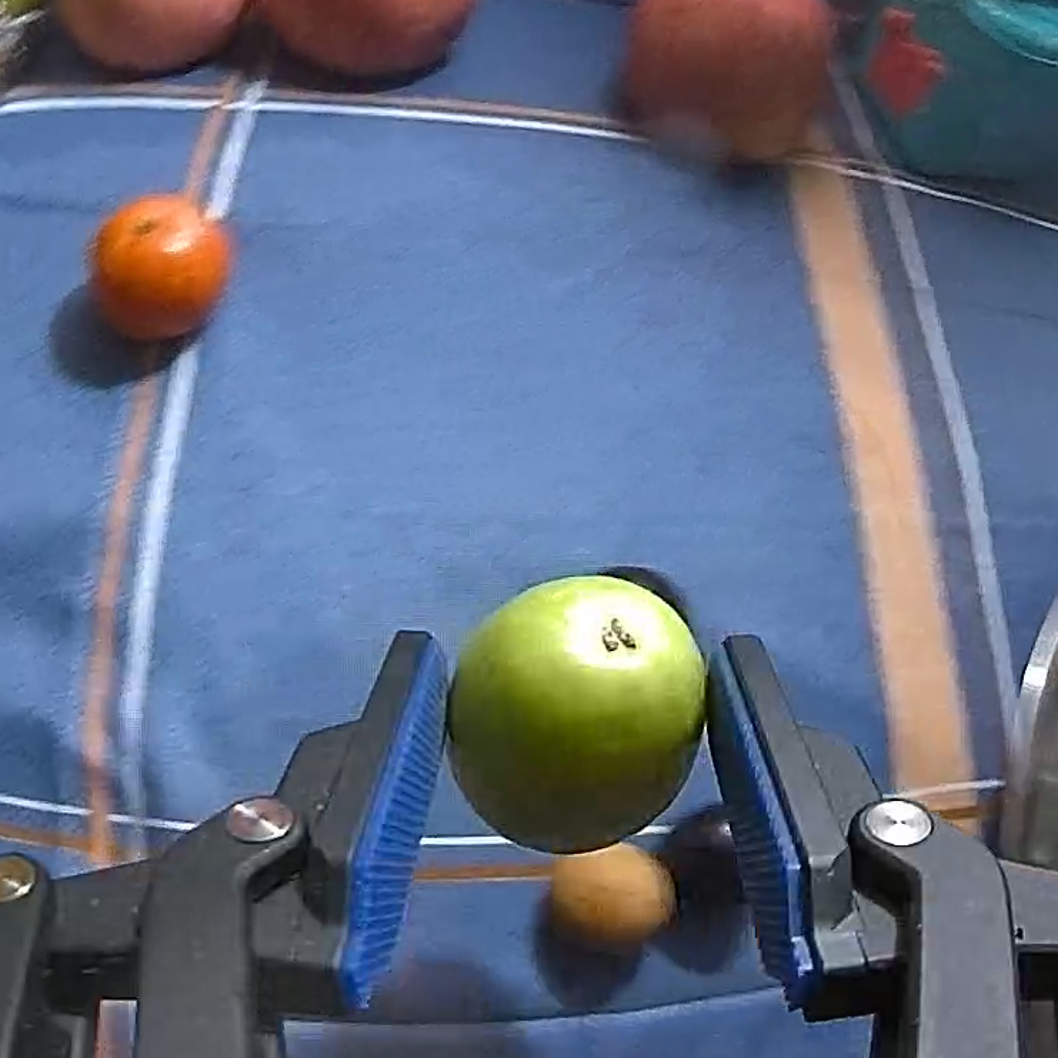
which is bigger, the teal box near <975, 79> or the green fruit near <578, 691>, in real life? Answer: the teal box
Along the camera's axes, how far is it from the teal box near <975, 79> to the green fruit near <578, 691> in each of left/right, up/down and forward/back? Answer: 154 millimetres to the left, 166 millimetres down, 176 millimetres back
